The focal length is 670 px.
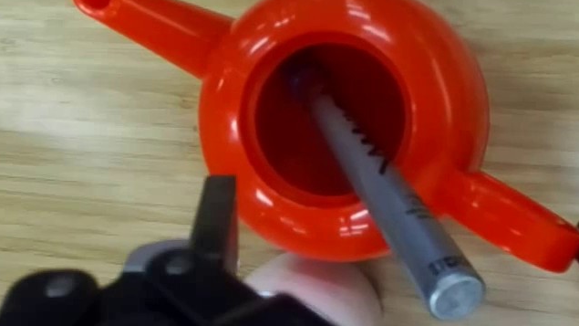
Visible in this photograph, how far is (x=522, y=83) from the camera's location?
278 mm

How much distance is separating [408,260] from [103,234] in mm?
207

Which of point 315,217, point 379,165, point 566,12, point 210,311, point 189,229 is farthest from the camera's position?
point 189,229

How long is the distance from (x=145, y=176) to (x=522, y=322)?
7.17 inches

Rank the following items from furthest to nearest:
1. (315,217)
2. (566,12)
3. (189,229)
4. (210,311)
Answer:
(189,229)
(566,12)
(315,217)
(210,311)

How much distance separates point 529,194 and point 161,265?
0.678 feet

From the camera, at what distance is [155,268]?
116mm

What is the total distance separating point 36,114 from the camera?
33.4 cm

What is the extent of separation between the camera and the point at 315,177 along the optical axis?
227 millimetres

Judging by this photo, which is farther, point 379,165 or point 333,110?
point 333,110

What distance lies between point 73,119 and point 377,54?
18.2 cm

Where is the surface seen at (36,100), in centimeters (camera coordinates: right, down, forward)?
(-12.6, -3.1, 33.3)

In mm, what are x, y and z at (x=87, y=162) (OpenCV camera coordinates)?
(-99, -1, 330)

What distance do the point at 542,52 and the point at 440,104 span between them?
3.79 inches

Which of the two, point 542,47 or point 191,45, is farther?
point 542,47

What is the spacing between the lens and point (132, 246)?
0.329m

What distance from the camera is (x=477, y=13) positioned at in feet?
0.916

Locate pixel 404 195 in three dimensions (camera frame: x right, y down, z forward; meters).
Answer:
(0.031, 0.009, 0.179)

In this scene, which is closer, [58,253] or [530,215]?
[530,215]

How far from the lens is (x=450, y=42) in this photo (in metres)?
0.217

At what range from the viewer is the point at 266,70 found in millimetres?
221

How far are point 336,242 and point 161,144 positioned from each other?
131 millimetres

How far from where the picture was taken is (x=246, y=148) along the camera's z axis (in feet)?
0.722
